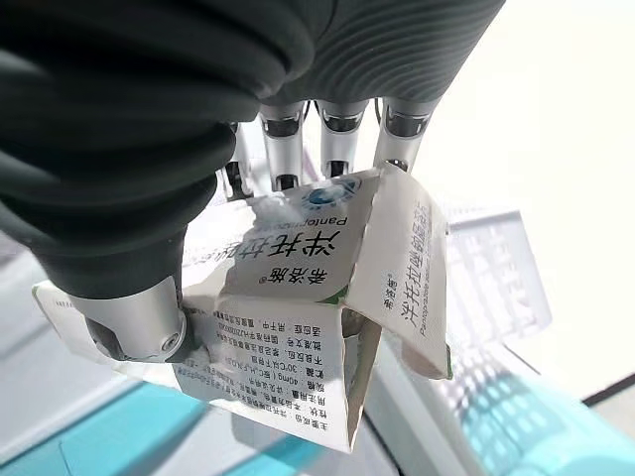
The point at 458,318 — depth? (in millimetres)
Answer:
Roughly 271 millimetres.
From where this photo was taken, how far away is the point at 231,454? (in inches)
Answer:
Roughly 8.2 inches.
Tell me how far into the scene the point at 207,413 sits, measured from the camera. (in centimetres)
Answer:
Roughly 20.4 centimetres.
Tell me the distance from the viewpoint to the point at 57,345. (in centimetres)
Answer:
Roughly 22.0 centimetres.
